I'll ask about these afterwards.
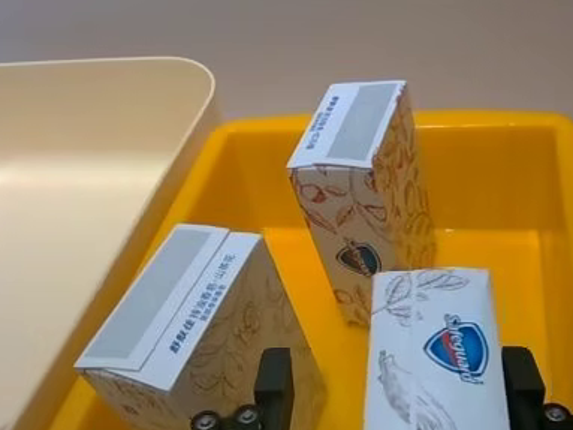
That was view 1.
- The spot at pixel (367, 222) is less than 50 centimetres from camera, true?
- yes
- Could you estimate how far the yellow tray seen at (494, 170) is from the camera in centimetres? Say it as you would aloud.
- twenty-eight centimetres
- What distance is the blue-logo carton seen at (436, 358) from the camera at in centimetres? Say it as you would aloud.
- fifteen centimetres
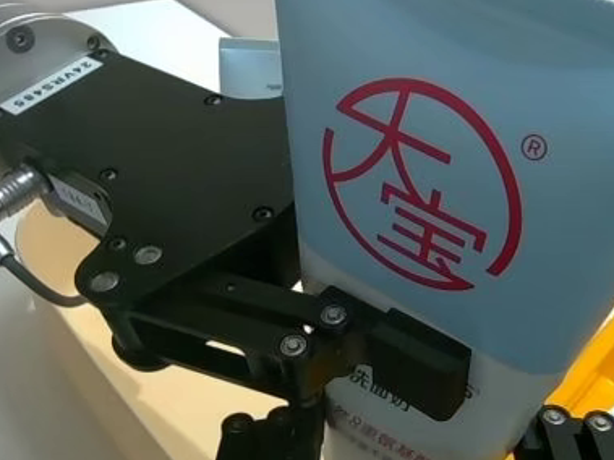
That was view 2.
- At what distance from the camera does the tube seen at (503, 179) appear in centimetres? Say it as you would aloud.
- nine centimetres
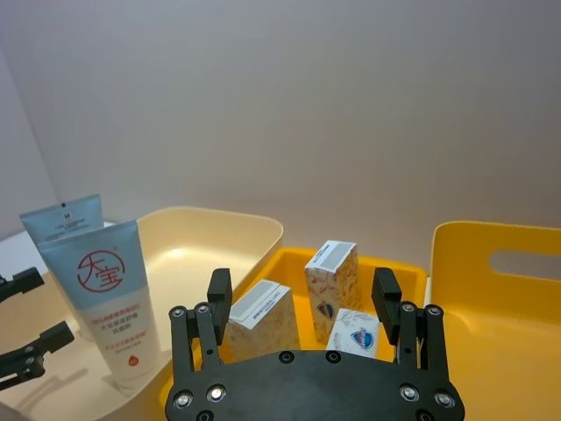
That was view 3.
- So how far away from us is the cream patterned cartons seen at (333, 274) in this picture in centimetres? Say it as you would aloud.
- thirty-three centimetres
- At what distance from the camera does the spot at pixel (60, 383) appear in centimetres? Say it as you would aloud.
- thirty-seven centimetres
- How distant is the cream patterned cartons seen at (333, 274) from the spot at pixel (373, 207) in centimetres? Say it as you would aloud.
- eighteen centimetres
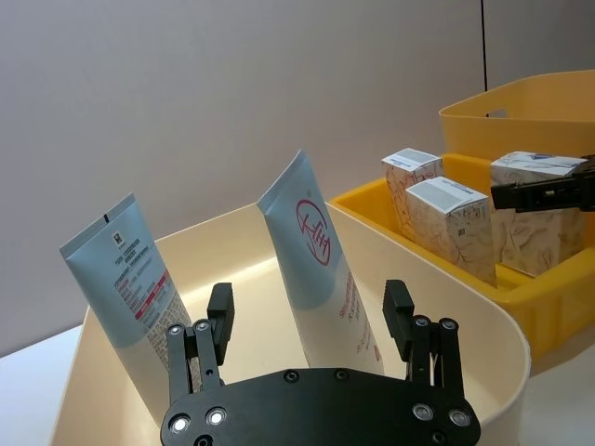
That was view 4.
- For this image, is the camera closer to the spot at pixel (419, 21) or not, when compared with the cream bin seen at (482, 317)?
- no
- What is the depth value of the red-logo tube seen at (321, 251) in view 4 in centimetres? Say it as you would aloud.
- twenty centimetres
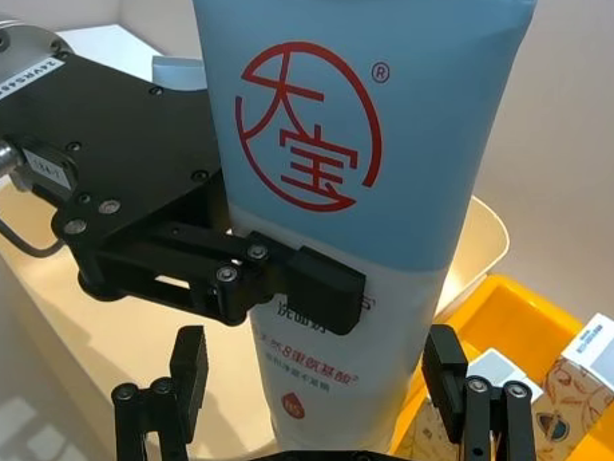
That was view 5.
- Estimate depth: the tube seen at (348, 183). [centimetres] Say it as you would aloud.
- twelve centimetres
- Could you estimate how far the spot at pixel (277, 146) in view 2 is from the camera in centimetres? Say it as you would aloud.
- sixteen centimetres
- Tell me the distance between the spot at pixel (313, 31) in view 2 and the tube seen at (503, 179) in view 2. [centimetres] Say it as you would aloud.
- four centimetres
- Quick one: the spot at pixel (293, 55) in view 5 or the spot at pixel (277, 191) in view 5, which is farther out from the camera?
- the spot at pixel (277, 191) in view 5
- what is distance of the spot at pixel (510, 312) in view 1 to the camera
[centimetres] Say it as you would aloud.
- twenty-seven centimetres
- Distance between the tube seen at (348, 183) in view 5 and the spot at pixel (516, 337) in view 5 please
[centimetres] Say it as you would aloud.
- thirty-four centimetres
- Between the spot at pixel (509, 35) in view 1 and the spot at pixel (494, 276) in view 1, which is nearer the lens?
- the spot at pixel (494, 276) in view 1
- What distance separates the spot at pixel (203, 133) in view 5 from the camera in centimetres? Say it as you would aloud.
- sixteen centimetres
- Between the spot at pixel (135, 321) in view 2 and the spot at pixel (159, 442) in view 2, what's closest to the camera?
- the spot at pixel (135, 321) in view 2
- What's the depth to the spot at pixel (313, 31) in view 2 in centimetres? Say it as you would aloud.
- ten centimetres
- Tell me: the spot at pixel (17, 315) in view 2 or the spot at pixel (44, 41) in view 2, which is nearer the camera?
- the spot at pixel (44, 41) in view 2
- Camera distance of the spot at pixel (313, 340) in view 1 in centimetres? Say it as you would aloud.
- twenty-eight centimetres
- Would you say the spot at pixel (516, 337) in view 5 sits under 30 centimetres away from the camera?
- no
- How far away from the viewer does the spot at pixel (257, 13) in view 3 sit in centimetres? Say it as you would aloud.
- forty-four centimetres
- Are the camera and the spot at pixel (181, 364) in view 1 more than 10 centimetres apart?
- yes
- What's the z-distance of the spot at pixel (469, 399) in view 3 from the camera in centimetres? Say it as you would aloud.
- thirty-one centimetres
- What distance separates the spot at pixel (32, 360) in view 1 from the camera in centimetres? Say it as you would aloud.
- thirty-two centimetres
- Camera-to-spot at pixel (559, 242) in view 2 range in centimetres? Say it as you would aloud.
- nine centimetres
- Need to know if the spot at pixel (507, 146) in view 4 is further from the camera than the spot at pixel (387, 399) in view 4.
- yes
